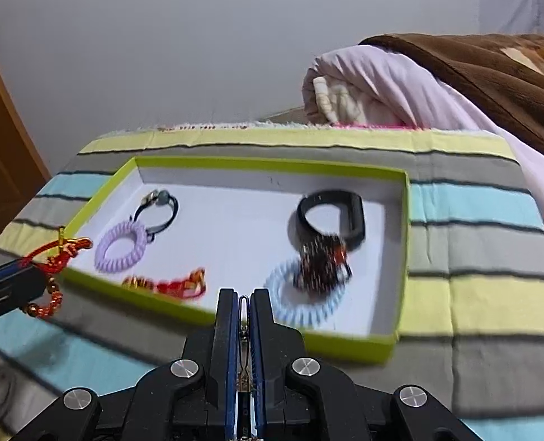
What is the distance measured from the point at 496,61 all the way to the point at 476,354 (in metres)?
0.57

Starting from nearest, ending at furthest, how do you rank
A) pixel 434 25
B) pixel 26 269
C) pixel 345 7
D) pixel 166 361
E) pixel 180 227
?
pixel 26 269 → pixel 166 361 → pixel 180 227 → pixel 345 7 → pixel 434 25

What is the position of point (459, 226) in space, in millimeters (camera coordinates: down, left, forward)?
(5, -154, 252)

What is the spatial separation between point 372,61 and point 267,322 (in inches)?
22.91

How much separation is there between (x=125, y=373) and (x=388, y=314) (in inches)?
7.10

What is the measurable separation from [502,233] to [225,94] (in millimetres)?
1221

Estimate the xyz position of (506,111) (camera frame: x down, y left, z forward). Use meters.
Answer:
(-0.170, -0.380, 0.438)

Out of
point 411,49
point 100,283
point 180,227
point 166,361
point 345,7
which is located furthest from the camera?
point 345,7

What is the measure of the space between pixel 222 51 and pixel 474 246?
1.19 metres

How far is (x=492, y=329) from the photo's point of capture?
7.21 inches

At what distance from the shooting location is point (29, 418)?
0.17 m

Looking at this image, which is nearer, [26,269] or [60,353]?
[26,269]

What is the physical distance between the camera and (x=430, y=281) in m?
0.22

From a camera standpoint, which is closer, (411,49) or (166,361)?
(166,361)

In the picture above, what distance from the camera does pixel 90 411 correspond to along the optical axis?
0.06 m

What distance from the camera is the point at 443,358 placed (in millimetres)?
181

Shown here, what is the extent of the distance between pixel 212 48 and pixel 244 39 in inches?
4.82

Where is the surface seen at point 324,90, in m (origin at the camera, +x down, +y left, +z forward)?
(-0.256, -0.107, 0.642)

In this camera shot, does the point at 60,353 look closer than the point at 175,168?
Yes

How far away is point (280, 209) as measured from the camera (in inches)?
11.90

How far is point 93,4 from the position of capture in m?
0.91

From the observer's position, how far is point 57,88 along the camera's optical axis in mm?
1059

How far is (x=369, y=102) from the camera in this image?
0.57 metres
